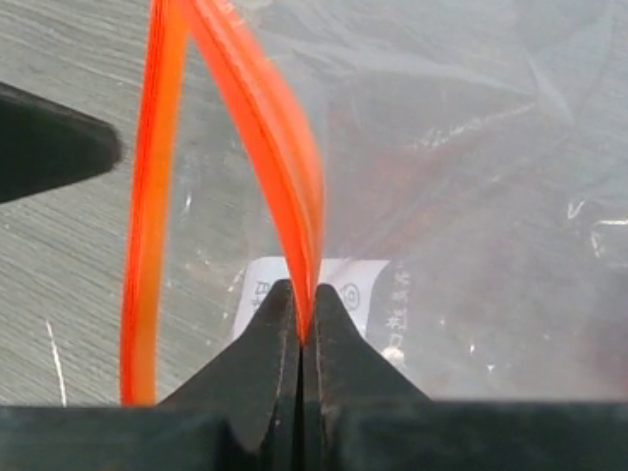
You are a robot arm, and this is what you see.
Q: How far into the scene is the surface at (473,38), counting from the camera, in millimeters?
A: 310 millimeters.
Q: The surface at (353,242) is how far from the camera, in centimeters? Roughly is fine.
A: 32 centimeters.
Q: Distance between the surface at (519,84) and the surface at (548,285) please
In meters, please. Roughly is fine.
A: 0.09 meters.
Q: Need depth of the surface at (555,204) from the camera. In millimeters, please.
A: 294 millimeters.
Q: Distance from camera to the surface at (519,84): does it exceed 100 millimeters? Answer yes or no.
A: Yes.
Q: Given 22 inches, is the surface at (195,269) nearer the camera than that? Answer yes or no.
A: Yes.
